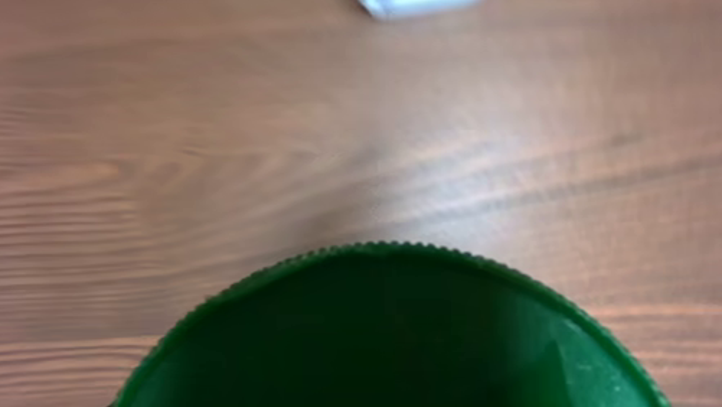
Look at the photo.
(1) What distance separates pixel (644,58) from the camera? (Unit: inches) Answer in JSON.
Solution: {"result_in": 13.0}
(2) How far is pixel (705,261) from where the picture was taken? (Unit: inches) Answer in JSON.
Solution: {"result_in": 12.5}
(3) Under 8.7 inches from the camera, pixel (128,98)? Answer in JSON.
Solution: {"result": false}
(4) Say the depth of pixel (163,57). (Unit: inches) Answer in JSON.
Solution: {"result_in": 13.7}
